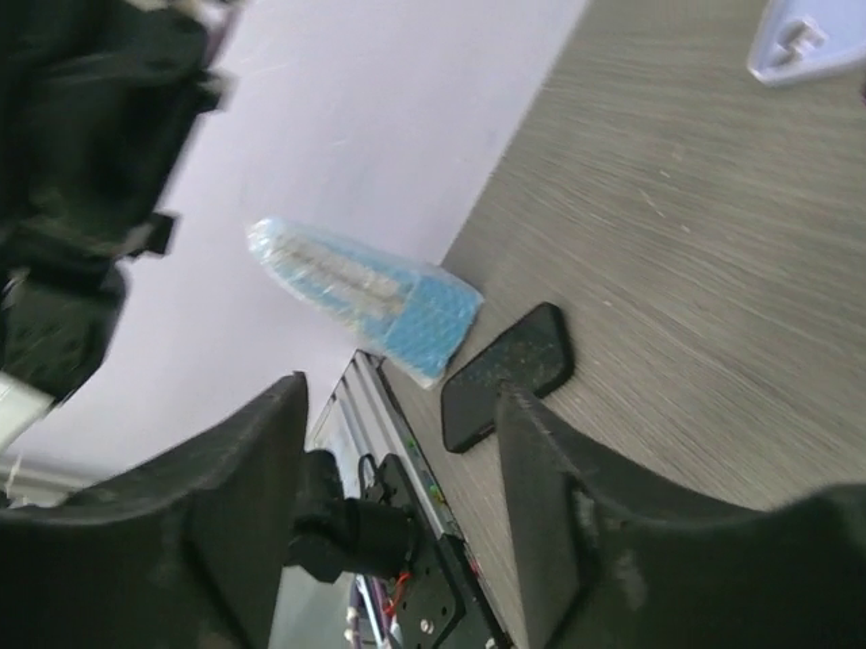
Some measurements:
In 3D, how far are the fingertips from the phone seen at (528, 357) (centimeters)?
33.4 centimeters
